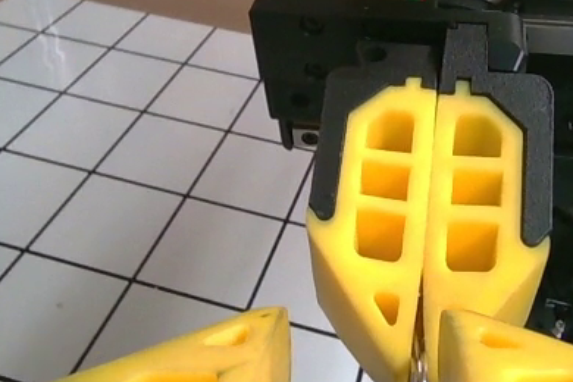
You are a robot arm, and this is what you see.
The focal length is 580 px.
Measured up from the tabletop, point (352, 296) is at 319 mm.
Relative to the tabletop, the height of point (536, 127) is 339 mm.
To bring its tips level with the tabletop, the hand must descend 333 mm.
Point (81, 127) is 0 mm above the tabletop.
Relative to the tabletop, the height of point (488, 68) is 344 mm.
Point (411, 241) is 325 mm above the tabletop.
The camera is 419 mm above the tabletop.
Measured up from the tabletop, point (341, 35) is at 338 mm.
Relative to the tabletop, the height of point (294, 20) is 341 mm.
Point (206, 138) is 0 mm above the tabletop.
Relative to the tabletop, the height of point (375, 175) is 328 mm.
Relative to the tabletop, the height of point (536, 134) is 339 mm.
